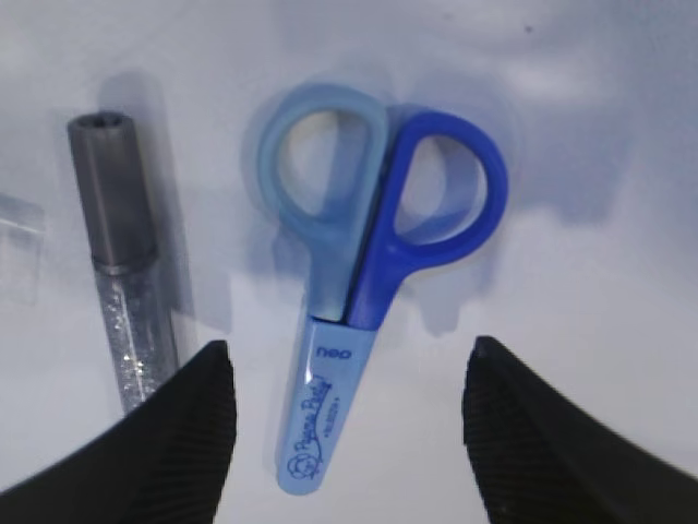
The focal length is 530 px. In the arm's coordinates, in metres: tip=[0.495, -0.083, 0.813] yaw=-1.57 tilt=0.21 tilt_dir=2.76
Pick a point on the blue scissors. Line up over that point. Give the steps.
Blue scissors: pixel (360, 296)
Spot straight below the gripper: (348, 324)
Offset right in the image ~ 0.002 m
Offset up in the image ~ 0.008 m
Image right, in the arm's axes = (cos(yaw), sin(yaw)) = (cos(-1.57), sin(-1.57)) = (0.001, -1.000)
Image up, in the arm's axes = (-sin(yaw), cos(yaw)) = (1.000, 0.001)
Move = offset right * image right + offset up * image up = 0.002 * (0.001, -1.000) + 0.008 * (1.000, 0.001) = (0.008, -0.002) m
Target = tip + move = (0.495, -0.083) + (0.008, -0.002) = (0.503, -0.085) m
Distance to move = sqrt(0.008**2 + (-0.002)**2) = 0.008 m
Lined up before moving (within 0.02 m)? 0.008 < 0.02, so yes
